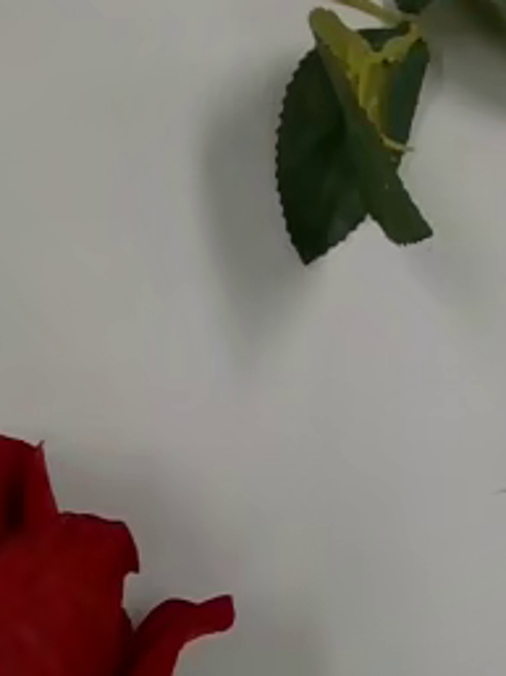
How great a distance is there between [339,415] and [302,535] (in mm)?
28

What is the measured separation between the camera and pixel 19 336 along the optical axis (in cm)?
22.0

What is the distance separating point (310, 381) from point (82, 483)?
0.06 metres

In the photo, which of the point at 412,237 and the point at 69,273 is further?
the point at 69,273

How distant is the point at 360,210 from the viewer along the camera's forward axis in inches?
9.31

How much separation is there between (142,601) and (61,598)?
0.04m

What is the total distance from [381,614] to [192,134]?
115 mm

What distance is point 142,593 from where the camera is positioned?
0.21 m

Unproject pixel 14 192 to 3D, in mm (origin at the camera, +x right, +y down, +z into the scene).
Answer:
(-52, -32, 226)

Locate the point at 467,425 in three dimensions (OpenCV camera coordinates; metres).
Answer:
(0.048, 0.020, 0.234)

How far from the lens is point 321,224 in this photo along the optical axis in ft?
0.77

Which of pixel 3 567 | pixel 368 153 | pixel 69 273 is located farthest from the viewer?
pixel 69 273

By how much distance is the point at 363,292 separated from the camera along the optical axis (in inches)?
9.28

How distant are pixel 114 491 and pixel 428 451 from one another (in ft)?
0.23

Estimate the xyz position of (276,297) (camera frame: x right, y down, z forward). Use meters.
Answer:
(0.005, -0.009, 0.232)

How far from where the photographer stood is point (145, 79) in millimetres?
236

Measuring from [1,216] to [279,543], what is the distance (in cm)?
9.3

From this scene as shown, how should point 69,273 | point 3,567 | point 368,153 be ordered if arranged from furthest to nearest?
point 69,273
point 368,153
point 3,567

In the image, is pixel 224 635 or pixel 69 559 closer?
pixel 69 559

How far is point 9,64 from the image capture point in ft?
0.76

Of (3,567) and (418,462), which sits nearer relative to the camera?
(3,567)

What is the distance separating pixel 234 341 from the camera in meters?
0.23

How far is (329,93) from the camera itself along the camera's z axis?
0.23 meters
